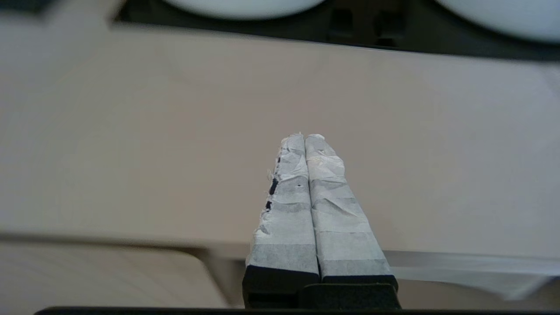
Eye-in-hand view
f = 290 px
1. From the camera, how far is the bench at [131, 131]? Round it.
It's about 0.29 meters away.
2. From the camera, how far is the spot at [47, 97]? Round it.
It's about 0.31 meters away.
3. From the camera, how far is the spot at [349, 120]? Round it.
It's about 0.32 meters away.
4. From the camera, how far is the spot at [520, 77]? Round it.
It's about 0.39 meters away.
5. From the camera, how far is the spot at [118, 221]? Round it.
It's about 0.23 meters away.
